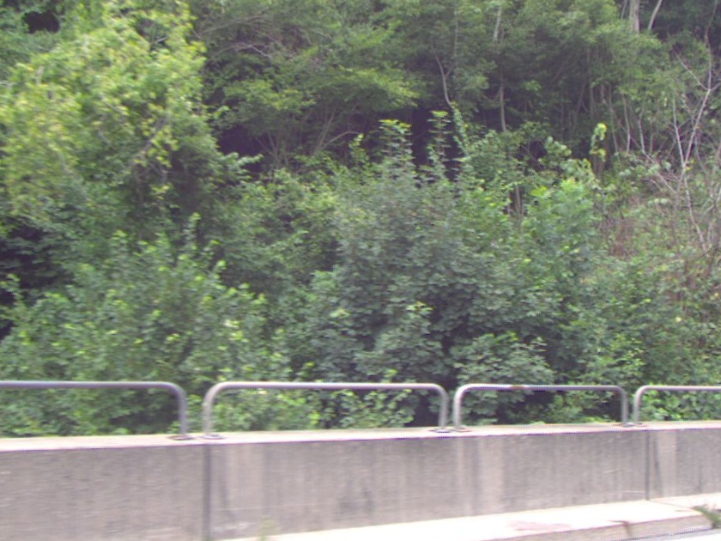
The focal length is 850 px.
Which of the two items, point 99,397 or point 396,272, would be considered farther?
point 396,272

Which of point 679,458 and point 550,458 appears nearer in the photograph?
point 550,458

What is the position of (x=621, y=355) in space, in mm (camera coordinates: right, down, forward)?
(4291, 1381, 14662)

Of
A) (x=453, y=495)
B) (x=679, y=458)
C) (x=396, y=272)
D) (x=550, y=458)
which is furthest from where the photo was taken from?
(x=396, y=272)

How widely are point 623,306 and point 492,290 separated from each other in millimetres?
3095

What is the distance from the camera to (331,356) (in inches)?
513

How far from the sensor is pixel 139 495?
5.57 meters

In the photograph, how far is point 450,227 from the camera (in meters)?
14.2

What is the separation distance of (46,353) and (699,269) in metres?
11.9

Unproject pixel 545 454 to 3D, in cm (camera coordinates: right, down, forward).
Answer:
(170, 166, 804)

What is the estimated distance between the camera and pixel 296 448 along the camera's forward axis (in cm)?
632

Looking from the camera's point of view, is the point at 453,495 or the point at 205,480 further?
the point at 453,495

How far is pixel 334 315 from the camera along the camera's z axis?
1335cm

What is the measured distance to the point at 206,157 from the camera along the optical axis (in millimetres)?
13290

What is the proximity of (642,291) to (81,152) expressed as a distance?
9.55 metres

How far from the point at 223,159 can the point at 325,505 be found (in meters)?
8.51

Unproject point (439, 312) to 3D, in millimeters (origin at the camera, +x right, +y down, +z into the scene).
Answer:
(1196, 641, 13373)

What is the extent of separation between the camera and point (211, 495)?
5.92 metres

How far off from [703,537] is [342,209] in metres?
7.73

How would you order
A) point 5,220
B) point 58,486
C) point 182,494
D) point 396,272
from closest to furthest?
point 58,486, point 182,494, point 396,272, point 5,220

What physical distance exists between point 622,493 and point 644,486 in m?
0.41

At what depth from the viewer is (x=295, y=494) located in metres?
6.33

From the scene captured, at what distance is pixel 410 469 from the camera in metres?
7.05
